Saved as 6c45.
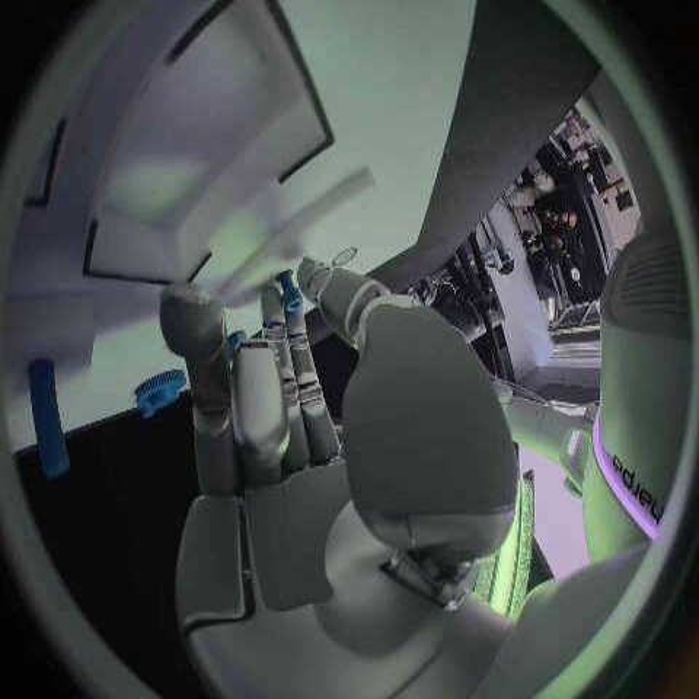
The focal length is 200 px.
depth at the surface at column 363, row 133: 60 mm.
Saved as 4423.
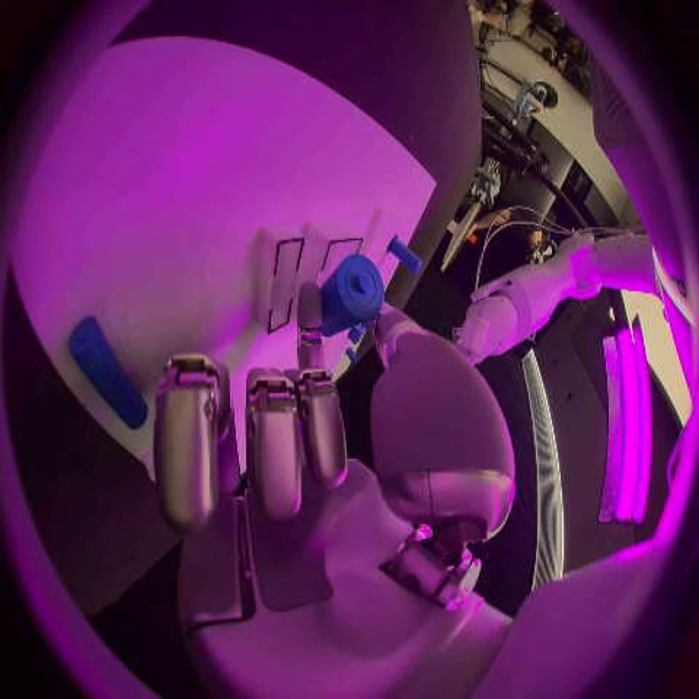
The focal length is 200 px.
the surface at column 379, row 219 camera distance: 172 mm.
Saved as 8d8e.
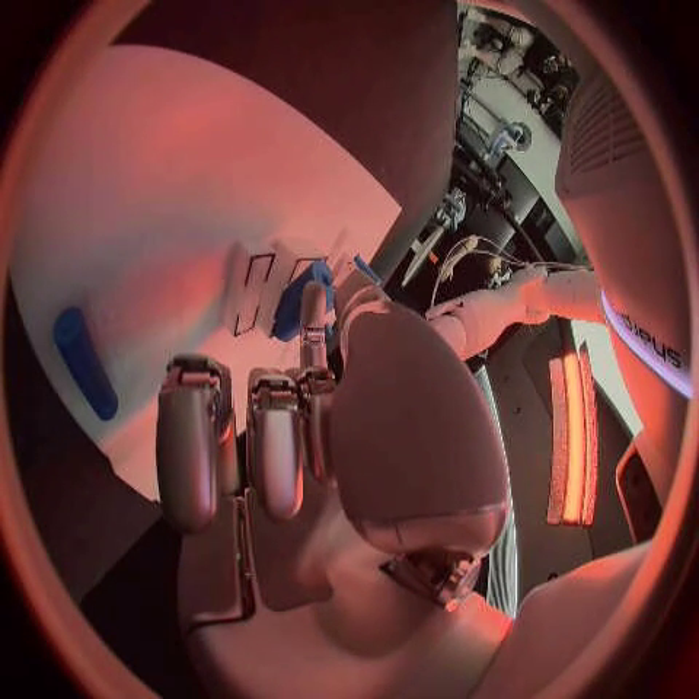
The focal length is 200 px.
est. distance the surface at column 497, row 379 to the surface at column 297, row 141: 3306 mm.
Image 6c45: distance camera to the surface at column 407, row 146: 74 mm.
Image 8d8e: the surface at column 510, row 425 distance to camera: 1827 mm.
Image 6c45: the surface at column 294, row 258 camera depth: 117 mm.
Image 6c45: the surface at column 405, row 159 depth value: 83 mm.
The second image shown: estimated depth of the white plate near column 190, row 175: 47 mm.
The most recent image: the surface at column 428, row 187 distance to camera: 329 mm.
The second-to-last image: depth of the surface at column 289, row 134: 65 mm.
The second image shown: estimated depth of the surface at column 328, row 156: 88 mm.
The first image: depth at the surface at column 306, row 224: 95 mm.
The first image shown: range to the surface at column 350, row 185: 86 mm.
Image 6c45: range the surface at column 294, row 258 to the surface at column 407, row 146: 83 mm.
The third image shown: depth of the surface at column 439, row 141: 210 mm.
